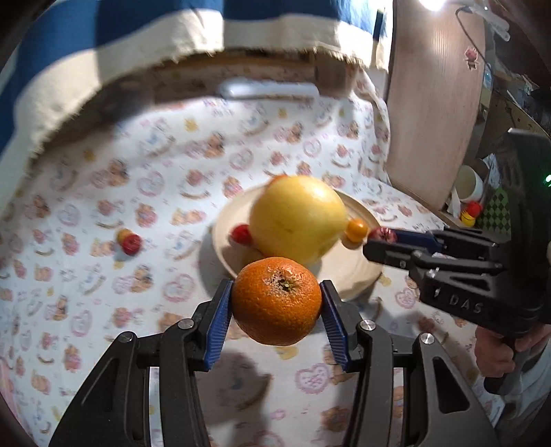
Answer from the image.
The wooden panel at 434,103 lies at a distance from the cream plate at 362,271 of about 0.35 m.
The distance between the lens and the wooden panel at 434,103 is 0.26 m.
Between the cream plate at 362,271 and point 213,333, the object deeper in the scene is the cream plate at 362,271.
